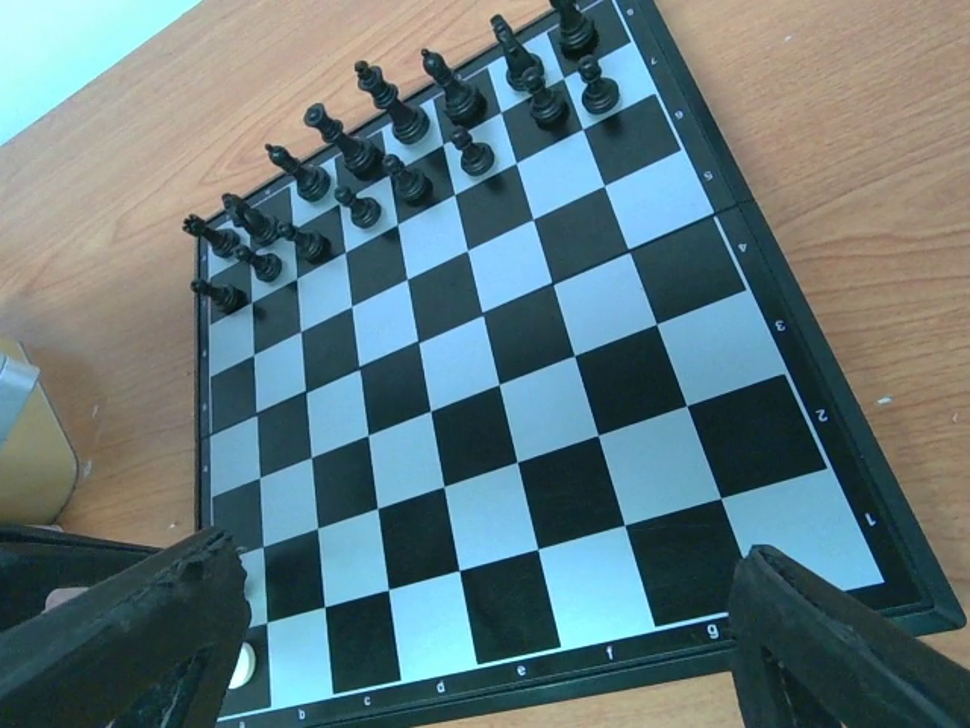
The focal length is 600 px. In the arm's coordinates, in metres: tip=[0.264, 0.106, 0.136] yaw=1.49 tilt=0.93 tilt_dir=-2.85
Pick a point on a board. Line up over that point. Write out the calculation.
Board: at (503, 436)
Going straight down, the gripper lands at: (649, 572)
Gap right in the image ≈ -0.049 m
Gap up in the image ≈ 0.049 m
Image right, in the arm's axes = (cos(yaw), sin(yaw)) = (cos(1.49), sin(1.49)) = (0.081, 0.997)
Image up, in the arm's axes = (-sin(yaw), cos(yaw)) = (-0.997, 0.081)
Move = gap right × image right + gap up × image up = -0.049 × (0.081, 0.997) + 0.049 × (-0.997, 0.081) = (-0.053, -0.045) m
Goal = tip + move = (0.264, 0.106) + (-0.053, -0.045) = (0.211, 0.061) m
Distance to move = √((-0.053)² + (-0.045)²) = 0.070 m
Lined up before the move (within 0.02 m)? 0.070 ≥ 0.02, so no
